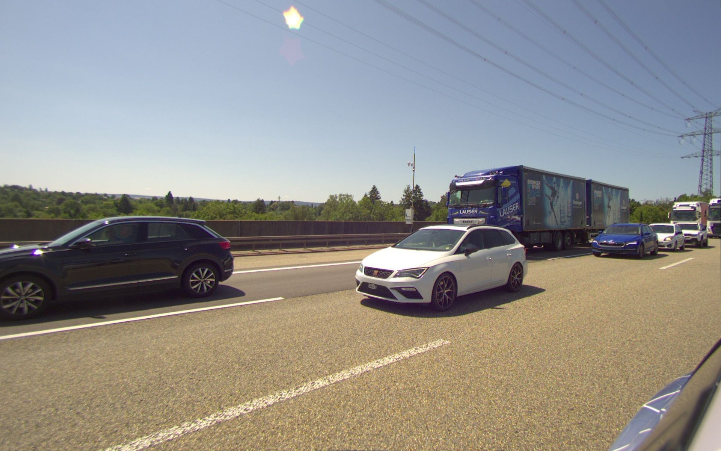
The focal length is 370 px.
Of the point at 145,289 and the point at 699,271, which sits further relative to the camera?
the point at 699,271

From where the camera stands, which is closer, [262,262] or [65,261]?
[65,261]

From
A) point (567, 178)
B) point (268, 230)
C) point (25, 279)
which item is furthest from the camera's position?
point (567, 178)

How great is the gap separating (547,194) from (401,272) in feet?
48.9

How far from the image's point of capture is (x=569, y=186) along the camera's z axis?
19.8m

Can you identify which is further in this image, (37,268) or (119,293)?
(119,293)

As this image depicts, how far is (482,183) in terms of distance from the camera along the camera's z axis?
15.8m

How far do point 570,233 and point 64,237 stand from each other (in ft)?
70.8

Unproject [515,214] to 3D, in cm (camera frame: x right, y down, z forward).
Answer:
(693, -26, 1615)

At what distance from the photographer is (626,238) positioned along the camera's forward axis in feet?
51.1

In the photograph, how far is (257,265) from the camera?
12.2 meters

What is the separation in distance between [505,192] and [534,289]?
7.80m

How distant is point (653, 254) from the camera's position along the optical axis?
17159 mm

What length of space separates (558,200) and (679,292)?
38.8 feet

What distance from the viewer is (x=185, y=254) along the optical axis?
703 cm

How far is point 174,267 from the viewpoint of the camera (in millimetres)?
6869

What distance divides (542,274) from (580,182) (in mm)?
13218

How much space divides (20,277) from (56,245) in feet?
2.01

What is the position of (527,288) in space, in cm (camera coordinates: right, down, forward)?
(380, 144, 827)

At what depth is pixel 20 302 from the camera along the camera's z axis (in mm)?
5536

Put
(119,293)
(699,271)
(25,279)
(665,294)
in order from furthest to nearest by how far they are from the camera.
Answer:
(699,271), (665,294), (119,293), (25,279)

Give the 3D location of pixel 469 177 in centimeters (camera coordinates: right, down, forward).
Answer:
(502, -183, 1636)

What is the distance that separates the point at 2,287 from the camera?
5.41 m
